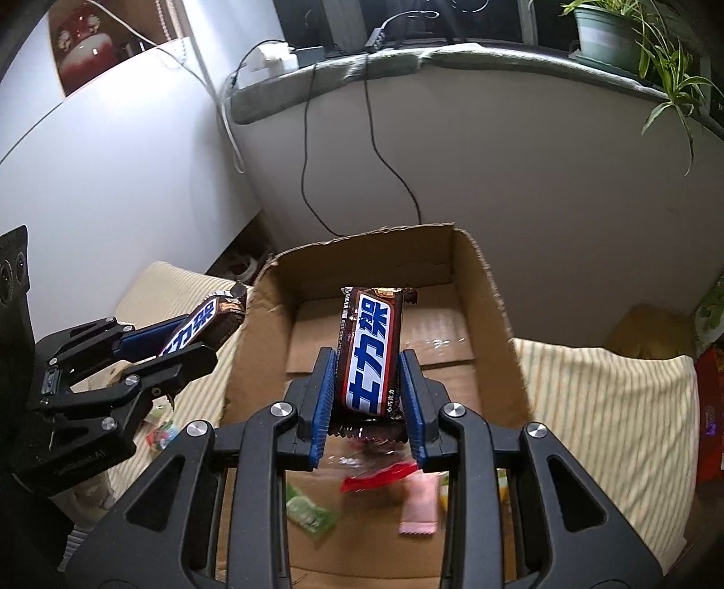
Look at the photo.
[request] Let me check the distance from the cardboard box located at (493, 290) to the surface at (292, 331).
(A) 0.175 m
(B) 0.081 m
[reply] A
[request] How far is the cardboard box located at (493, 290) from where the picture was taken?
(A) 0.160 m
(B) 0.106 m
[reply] A
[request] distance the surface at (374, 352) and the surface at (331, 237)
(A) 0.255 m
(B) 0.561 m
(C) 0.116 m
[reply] B
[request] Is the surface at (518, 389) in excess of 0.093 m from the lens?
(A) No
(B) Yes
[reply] B
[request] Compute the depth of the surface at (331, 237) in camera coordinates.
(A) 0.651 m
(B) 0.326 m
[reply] A
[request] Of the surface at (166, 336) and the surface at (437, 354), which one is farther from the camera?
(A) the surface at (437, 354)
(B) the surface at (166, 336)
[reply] A
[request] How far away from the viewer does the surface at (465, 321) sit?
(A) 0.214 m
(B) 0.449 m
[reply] A
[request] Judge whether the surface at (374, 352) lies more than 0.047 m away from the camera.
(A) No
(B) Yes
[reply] B
